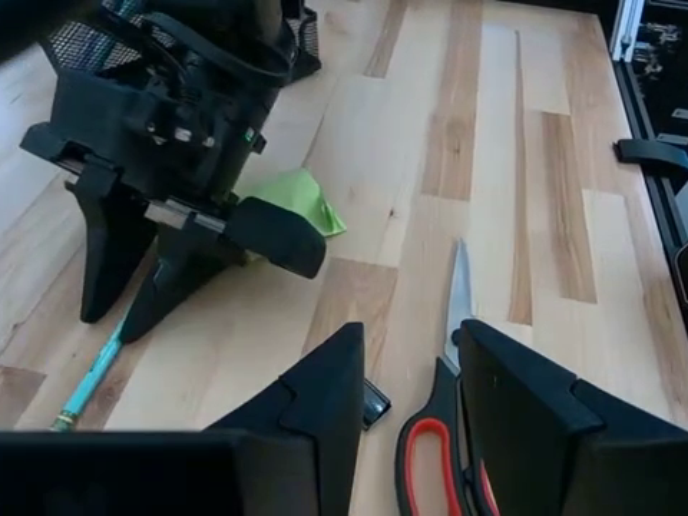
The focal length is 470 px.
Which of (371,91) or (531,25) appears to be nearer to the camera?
(371,91)

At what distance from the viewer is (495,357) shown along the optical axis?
3.19 inches

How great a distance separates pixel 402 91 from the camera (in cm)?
44.3

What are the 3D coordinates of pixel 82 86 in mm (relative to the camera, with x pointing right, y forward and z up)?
(-125, 230, 82)

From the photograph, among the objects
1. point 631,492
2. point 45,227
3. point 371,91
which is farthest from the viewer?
point 371,91

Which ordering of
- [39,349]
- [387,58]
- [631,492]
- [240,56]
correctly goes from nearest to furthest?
[631,492] < [240,56] < [39,349] < [387,58]

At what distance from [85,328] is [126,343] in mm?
29

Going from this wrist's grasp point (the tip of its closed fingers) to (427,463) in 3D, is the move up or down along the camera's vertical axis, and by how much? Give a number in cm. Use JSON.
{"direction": "down", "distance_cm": 8.4}

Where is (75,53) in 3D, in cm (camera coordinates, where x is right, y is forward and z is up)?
(-20.5, 36.7, 15.6)

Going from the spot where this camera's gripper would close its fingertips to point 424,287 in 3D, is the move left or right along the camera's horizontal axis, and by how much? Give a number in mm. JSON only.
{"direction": "right", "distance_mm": 36}

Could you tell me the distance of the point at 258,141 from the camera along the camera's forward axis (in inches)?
11.29

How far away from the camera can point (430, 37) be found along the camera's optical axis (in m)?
0.509

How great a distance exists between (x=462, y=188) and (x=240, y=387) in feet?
0.723

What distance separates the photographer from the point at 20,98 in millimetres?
422

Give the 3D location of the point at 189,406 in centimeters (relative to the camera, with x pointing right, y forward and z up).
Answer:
(-8.2, 25.2, -7.9)

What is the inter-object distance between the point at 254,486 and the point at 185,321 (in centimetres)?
26.2

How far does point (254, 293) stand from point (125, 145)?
112 mm

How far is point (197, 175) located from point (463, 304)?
0.572ft

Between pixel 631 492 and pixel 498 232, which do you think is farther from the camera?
pixel 498 232

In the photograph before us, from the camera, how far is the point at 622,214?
1.131 ft

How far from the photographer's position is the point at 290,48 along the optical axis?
251 mm

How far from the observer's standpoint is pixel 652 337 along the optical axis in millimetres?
278

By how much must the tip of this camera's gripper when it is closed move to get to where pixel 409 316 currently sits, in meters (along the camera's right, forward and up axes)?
(0.024, 0.178, -0.016)

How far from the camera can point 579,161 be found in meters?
0.383

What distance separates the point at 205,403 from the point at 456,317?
0.499ft

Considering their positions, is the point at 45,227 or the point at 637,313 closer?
the point at 637,313

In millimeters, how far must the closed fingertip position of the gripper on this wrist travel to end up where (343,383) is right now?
39
